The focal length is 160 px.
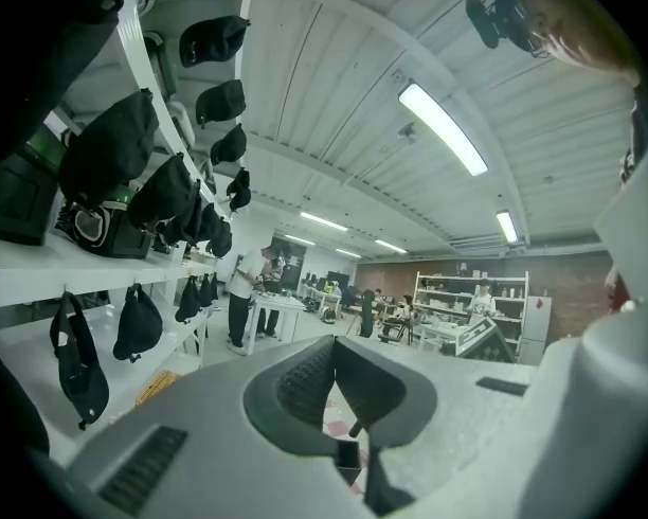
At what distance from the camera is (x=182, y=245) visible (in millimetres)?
1263

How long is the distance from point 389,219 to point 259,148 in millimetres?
3046

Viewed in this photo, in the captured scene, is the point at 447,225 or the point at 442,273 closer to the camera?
the point at 447,225

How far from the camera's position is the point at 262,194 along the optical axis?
3823 mm

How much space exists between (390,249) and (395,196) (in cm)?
226.2

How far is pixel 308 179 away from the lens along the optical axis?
2.817 metres

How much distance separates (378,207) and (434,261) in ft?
8.489

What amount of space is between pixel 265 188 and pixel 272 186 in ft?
0.808

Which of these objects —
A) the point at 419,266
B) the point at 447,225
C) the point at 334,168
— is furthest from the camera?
the point at 419,266

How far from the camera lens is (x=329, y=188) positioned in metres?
2.933

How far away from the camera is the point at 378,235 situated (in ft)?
15.118

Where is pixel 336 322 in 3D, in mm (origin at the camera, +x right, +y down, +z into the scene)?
(327, 1735, 4206)

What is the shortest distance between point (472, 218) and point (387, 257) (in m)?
2.668

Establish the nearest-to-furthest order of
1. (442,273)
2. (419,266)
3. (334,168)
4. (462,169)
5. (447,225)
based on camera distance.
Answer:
(462,169) → (334,168) → (447,225) → (442,273) → (419,266)

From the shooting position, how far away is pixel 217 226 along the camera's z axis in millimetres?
771

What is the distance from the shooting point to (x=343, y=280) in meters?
4.726

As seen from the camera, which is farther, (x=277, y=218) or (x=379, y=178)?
(x=277, y=218)

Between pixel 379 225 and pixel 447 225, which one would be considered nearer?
pixel 447 225

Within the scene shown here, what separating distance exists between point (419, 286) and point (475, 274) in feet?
5.273

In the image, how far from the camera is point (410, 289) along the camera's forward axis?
169.48 inches

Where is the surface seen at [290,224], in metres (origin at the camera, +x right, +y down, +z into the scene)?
(-1.027, -1.090, 4.795)

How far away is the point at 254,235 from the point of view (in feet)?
15.030

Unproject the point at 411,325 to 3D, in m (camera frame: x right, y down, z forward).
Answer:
(2.133, 1.637, 3.455)
